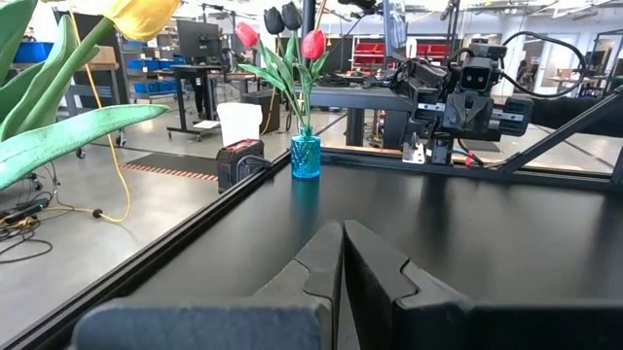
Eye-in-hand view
The axial distance from the jaws to the red tulip at (312,48) is 42.7 cm.
Centering the claw on the green stem at (37,108) means moving it 14.7 cm left and 3.5 cm up.
To aim the arm at the red tulip at (312,48), jog it 1.4 cm left and 7.8 cm up.
Depth-wise, along the approach, the green stem at (37,108) lies in front of the fingers by 5.9 cm.
